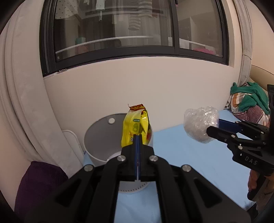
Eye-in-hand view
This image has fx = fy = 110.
The white bin at 104,137 vs the yellow snack wrapper at 135,125: is the first one farther from the camera? Write 1 for yes and 0 for no.
1
How much farther away does the point at 173,146 sit than the point at 63,86?
17cm.
Report the depth value at the point at 61,143.
40cm.
Is the point at 134,43 farther from the camera than the point at 186,103, or is it the other way around?
The point at 186,103.
Compute the norm of the vector from the white bin at 104,137 to the point at 186,103.
57cm.
